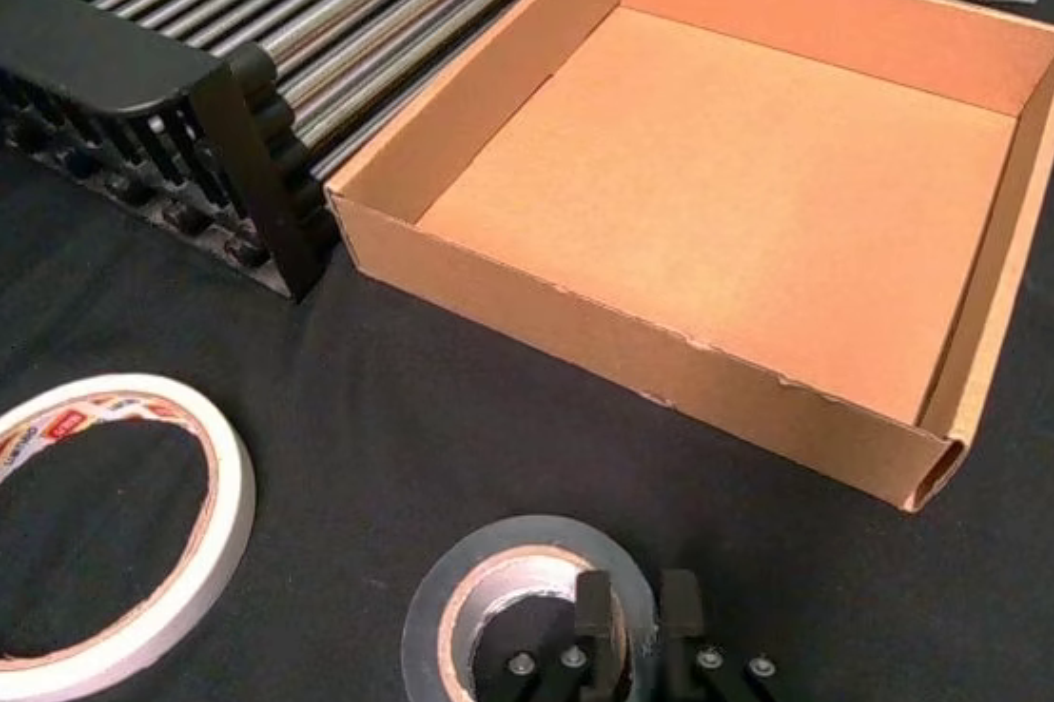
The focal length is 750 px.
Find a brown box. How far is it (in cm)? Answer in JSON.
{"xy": [624, 366], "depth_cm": 22.8}
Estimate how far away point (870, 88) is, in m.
0.323
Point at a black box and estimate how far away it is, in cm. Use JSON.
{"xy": [111, 69], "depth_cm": 19.2}
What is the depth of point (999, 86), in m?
0.304
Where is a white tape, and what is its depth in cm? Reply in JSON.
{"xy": [132, 524], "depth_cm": 21.3}
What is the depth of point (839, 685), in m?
0.185
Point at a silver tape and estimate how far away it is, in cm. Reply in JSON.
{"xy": [489, 611], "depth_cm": 19.0}
